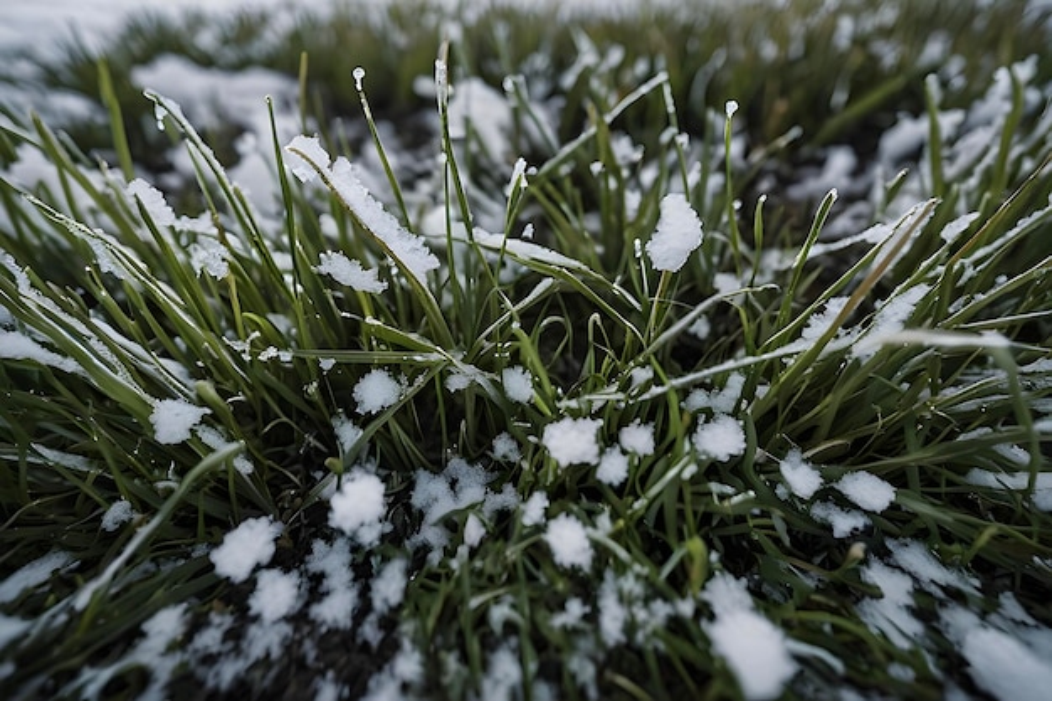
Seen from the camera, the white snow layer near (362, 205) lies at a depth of 171 millimeters.
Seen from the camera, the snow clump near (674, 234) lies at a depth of 175 millimeters.
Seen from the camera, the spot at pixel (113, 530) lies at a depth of 175 millimeters.
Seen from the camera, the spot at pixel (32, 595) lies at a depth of 165 millimeters.
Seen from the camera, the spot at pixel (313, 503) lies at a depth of 184 millimeters.
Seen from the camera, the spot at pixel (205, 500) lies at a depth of 174 millimeters.
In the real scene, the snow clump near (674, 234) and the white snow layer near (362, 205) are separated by 65 millimeters, point to point.
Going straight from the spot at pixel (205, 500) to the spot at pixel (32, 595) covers 37 millimeters.
